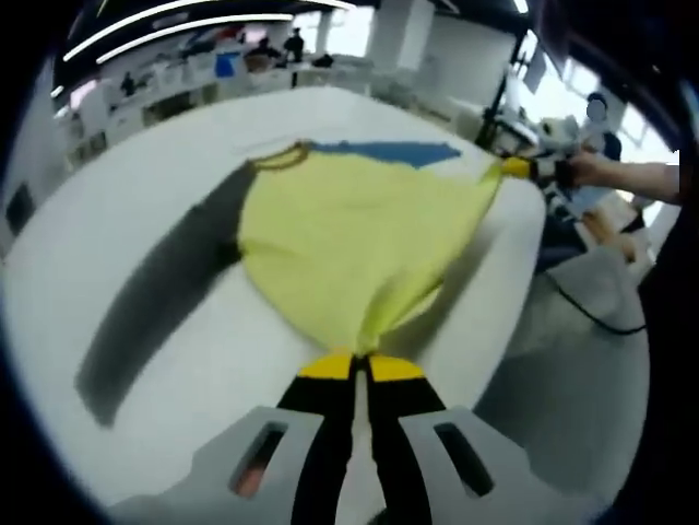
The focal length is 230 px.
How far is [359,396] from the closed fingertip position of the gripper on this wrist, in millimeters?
86

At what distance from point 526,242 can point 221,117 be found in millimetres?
910

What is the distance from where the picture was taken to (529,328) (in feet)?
0.812

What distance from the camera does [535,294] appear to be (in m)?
0.288

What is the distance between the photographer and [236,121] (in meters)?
0.535

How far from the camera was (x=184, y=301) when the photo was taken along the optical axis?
0.193 metres

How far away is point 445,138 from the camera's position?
680 mm

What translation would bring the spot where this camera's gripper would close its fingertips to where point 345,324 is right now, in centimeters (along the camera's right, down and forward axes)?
(-0.8, 0.9, 7.4)

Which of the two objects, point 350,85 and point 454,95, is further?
point 454,95

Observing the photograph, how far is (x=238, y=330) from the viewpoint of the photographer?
193 mm

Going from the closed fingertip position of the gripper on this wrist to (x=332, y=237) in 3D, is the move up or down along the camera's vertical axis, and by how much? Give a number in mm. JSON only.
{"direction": "up", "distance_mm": 73}

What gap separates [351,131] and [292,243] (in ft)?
1.414

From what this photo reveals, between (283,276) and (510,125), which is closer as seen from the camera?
(283,276)

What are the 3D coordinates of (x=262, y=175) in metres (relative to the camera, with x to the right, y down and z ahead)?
(-0.161, -0.136, 0.353)

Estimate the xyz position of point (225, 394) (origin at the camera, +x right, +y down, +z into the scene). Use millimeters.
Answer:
(-115, 120, 151)

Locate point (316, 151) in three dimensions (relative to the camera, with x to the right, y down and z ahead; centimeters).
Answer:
(-8.5, -21.2, 43.4)

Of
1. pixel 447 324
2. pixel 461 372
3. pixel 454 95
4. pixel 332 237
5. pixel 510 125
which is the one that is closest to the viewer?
pixel 461 372

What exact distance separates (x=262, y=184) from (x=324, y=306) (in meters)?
0.236

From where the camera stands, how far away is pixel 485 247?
33.4 cm

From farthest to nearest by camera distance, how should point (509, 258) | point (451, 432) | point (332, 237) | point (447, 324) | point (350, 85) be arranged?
point (350, 85) > point (509, 258) > point (332, 237) > point (447, 324) > point (451, 432)

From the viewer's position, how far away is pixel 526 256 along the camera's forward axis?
0.344 meters

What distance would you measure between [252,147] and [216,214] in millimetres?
234

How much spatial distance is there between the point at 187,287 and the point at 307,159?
31.1 cm

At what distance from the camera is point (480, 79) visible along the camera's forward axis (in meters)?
3.134

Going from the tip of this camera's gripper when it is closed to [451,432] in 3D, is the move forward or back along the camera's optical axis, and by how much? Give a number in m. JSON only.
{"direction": "back", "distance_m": 0.073}

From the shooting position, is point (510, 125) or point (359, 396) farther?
point (510, 125)

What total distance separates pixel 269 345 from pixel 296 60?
484.2cm
